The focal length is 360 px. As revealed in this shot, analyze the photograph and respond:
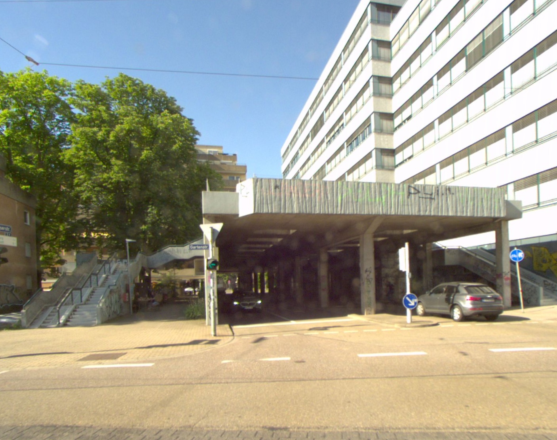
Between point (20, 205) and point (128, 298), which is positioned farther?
point (20, 205)

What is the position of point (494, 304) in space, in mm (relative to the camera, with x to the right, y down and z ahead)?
(7851, 3020, 12365)

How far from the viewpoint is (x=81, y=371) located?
25.4 ft

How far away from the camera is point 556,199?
2026 cm

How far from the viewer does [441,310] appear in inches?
577

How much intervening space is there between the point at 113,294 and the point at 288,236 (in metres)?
10.3

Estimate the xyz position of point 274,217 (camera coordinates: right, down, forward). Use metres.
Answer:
(-0.13, -0.06, 16.13)

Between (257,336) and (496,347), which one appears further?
(257,336)

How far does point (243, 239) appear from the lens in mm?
23991

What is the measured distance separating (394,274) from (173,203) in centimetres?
2113

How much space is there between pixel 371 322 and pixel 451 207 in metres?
6.64

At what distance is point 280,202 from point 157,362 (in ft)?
27.8

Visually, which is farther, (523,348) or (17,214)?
(17,214)

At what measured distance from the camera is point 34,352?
10.5 metres

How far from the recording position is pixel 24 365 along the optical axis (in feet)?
28.3

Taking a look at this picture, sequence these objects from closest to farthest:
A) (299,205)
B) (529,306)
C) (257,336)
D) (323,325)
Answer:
(257,336) → (323,325) → (299,205) → (529,306)

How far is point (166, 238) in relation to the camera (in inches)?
1649

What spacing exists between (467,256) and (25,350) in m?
24.8

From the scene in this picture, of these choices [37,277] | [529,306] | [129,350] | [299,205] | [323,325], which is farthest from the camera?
[37,277]

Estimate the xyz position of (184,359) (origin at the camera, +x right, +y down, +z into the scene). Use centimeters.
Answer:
(-240, 357, 889)

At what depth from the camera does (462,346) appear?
335 inches

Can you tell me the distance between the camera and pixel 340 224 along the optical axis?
1823cm

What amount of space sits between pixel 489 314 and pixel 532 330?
1428 millimetres
